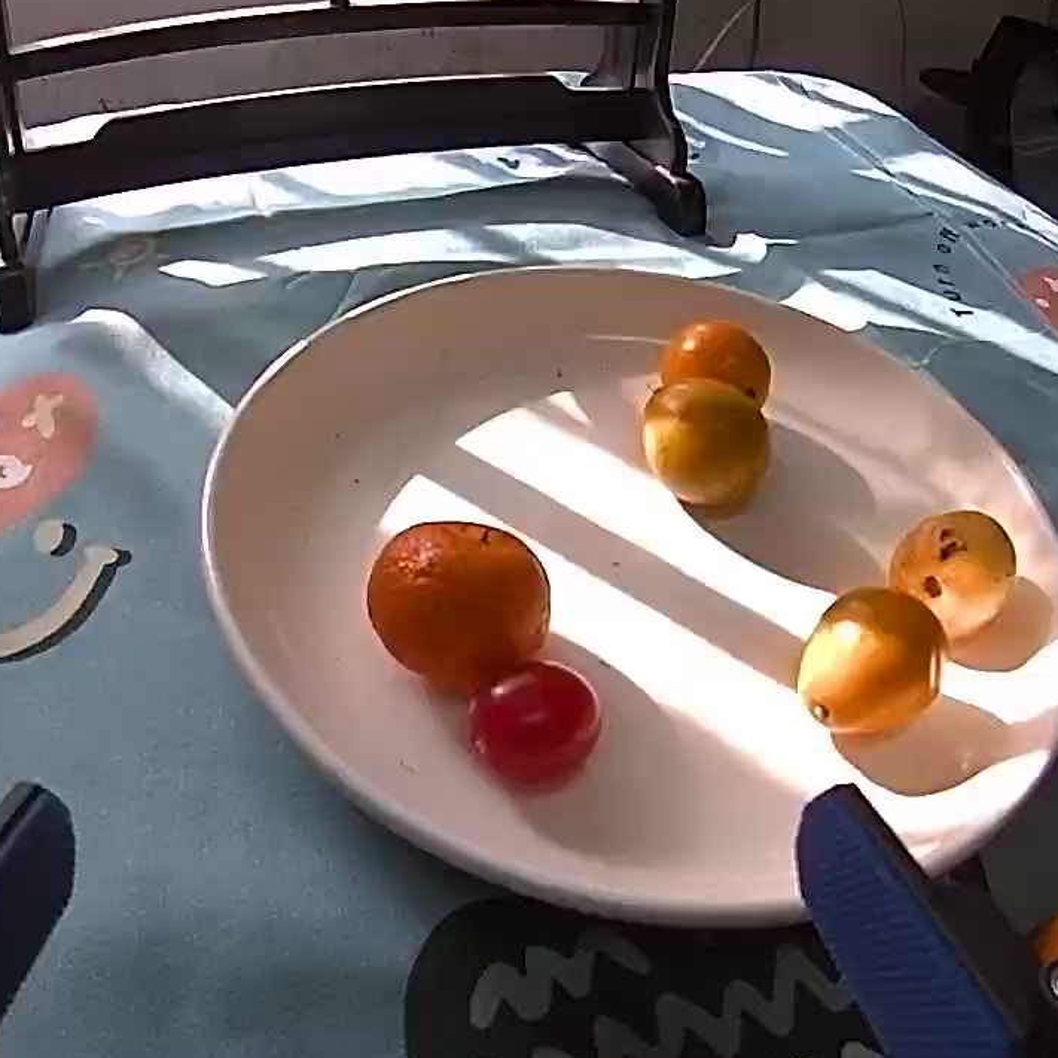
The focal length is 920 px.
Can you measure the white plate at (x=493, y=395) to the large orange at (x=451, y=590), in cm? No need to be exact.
13 centimetres
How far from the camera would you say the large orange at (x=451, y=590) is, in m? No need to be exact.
0.21 metres
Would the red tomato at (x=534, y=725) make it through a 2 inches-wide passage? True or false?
true
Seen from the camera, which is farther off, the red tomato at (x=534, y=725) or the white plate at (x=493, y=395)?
the white plate
